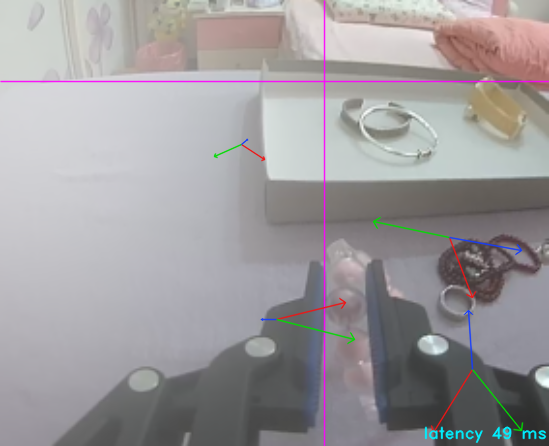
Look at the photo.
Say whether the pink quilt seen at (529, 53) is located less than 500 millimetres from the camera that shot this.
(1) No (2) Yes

(1)

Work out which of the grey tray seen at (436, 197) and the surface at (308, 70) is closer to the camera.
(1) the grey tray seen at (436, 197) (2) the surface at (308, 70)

(1)

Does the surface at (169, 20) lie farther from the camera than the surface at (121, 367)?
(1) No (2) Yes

(2)

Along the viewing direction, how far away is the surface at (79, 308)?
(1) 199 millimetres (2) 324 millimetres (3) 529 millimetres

(1)

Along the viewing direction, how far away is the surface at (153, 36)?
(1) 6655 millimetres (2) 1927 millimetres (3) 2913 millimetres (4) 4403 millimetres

(2)

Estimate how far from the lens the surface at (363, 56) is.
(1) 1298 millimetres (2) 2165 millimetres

(1)

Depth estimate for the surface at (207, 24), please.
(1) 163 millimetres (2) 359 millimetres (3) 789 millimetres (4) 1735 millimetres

(4)

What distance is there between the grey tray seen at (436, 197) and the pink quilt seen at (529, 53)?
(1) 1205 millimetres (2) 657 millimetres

(1)

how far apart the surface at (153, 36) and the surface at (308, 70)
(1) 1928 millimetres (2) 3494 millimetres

(1)

